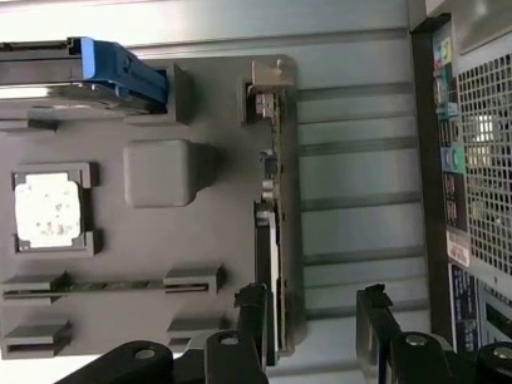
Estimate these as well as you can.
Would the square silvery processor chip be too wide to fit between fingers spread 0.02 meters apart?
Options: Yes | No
Yes
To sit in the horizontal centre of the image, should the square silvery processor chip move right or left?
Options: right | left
right
